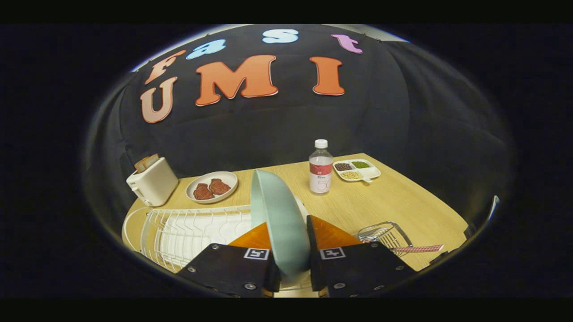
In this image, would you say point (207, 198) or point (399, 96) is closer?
point (207, 198)

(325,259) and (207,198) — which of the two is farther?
(207,198)

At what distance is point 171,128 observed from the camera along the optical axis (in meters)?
0.463

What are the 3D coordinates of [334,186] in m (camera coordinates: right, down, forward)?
(0.137, 0.069, 0.427)

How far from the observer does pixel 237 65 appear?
15.54 inches

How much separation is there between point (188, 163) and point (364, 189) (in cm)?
71.9

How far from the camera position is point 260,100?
49.3cm

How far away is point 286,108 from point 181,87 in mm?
468

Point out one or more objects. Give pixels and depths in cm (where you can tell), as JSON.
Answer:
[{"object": "basket", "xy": [385, 235]}, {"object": "white wire rack", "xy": [188, 232]}, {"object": "pale green plate", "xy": [280, 219]}, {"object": "patterned handle", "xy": [418, 248]}, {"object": "wooden table", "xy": [403, 210], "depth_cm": 29.2}]

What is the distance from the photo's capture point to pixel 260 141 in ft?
1.904

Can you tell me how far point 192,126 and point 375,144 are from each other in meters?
0.889

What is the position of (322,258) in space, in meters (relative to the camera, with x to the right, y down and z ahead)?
(0.018, 0.057, 0.063)

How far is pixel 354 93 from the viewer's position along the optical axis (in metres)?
0.531

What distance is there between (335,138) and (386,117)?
0.344 metres

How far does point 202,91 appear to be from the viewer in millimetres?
422

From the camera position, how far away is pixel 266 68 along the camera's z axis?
425 mm

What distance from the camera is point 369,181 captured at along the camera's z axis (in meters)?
0.419

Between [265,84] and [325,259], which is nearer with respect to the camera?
[325,259]
